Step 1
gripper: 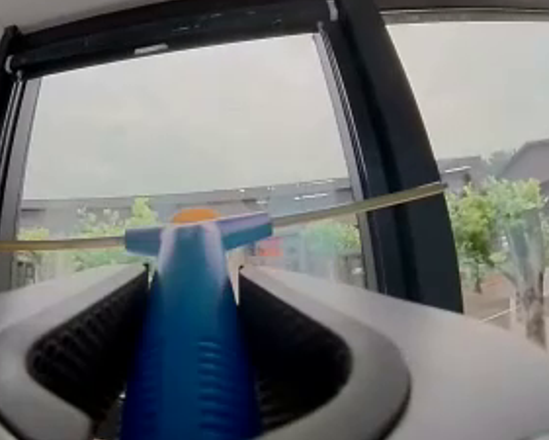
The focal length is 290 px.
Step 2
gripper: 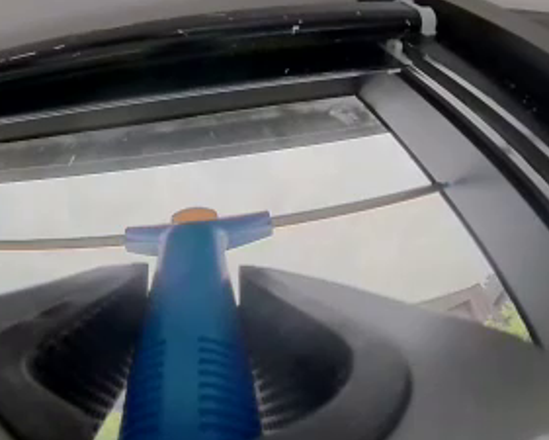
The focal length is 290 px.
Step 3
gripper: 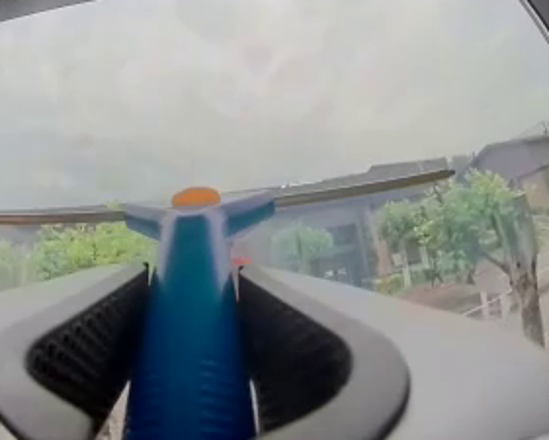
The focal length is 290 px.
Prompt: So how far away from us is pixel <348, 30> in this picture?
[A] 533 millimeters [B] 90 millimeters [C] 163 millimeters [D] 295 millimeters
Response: [D]

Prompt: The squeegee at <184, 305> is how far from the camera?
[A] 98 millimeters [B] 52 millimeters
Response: [A]

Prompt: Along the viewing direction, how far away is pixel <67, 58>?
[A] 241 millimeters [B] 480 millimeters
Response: [A]

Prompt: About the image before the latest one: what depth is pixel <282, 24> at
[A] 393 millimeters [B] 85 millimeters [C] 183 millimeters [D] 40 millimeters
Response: [C]

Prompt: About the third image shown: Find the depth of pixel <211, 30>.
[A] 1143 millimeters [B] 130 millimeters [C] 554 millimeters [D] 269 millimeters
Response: [D]

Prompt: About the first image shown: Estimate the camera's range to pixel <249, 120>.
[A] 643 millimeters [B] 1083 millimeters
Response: [A]

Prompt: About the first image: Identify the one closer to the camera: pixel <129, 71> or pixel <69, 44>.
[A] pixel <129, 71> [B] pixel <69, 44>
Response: [B]

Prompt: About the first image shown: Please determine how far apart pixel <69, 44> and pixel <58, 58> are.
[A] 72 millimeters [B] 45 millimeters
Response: [B]

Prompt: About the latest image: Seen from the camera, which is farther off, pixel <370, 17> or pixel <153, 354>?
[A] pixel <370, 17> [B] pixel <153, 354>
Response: [A]

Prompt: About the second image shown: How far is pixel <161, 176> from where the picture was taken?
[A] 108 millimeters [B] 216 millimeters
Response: [B]

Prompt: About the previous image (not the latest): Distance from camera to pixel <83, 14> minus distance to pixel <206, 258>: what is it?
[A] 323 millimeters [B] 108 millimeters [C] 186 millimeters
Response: [B]

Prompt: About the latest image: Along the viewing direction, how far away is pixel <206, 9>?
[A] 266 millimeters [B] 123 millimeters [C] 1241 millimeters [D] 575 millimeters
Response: [A]

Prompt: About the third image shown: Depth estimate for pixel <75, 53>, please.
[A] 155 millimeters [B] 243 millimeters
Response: [B]

